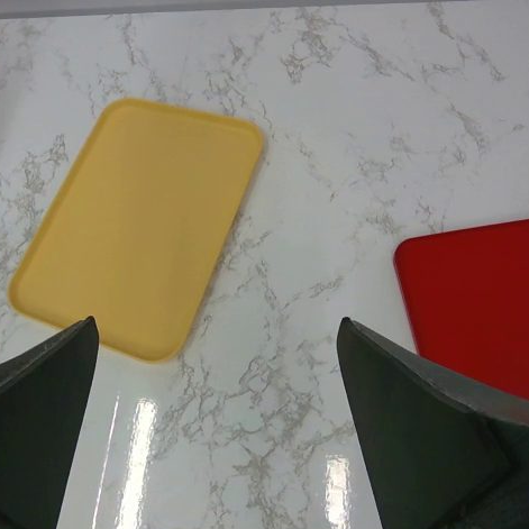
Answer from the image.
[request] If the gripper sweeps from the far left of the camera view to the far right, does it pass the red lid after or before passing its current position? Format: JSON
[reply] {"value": "after"}
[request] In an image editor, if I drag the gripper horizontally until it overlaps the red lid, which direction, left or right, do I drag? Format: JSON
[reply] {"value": "right"}
